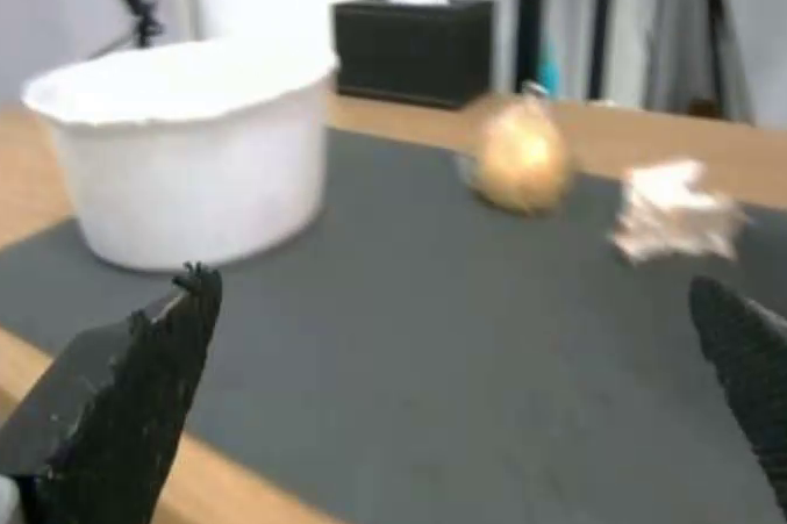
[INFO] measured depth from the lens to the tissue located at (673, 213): 41 centimeters
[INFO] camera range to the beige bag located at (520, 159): 46 centimeters
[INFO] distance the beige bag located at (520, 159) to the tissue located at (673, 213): 12 centimeters
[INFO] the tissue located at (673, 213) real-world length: 9 centimeters
